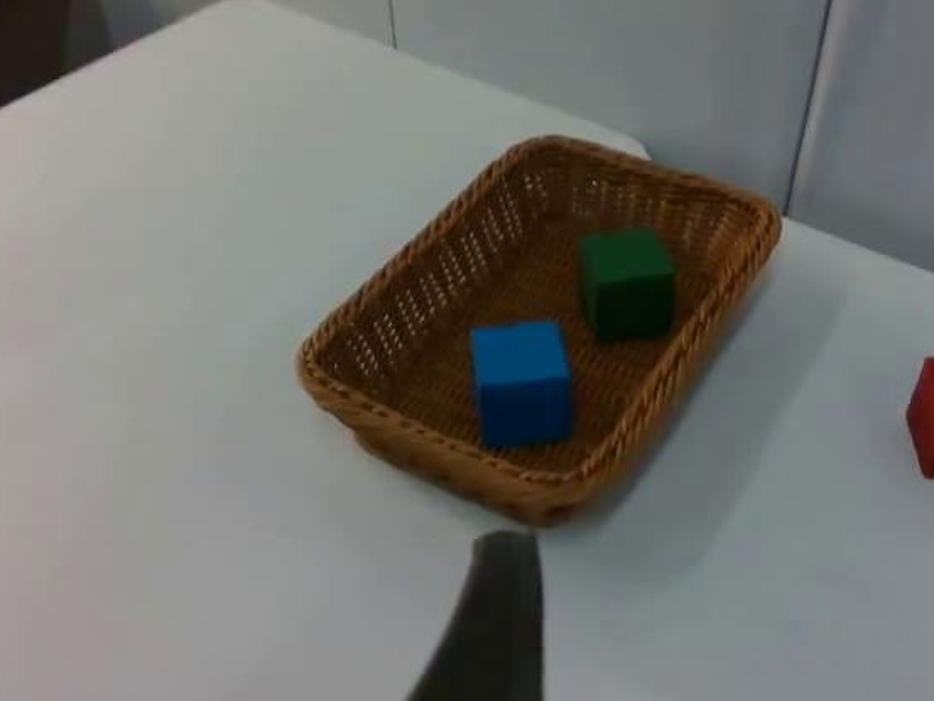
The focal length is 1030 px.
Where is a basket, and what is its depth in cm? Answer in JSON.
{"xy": [387, 364], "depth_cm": 63.1}
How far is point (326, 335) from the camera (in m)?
0.589
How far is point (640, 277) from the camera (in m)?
0.620
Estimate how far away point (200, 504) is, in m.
0.584
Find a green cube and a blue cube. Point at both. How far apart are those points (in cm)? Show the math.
Green cube: at (627, 271), depth ≈ 62.4 cm
Blue cube: at (519, 362), depth ≈ 56.7 cm
Difference in the image plane ≈ 8.7 cm
Depth difference = 62.4 − 56.7 = 5.7 cm
Total distance = √(difference in the image plane² + depth difference²) = √(8.7² + 5.7²) = 10.4 cm
